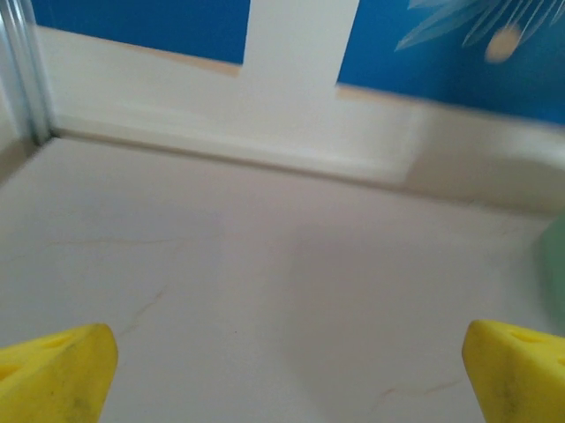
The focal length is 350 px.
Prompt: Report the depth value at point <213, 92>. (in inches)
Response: That's 18.5 inches.

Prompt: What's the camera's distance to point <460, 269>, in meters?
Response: Maybe 0.407 meters.

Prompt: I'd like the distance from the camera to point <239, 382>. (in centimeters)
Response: Approximately 26.5 centimeters.

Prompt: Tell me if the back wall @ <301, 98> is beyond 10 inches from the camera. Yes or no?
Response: yes

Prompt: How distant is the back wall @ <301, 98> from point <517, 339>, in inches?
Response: It's about 17.3 inches.

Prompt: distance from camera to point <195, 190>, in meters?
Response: It's roughly 0.435 meters from the lens.

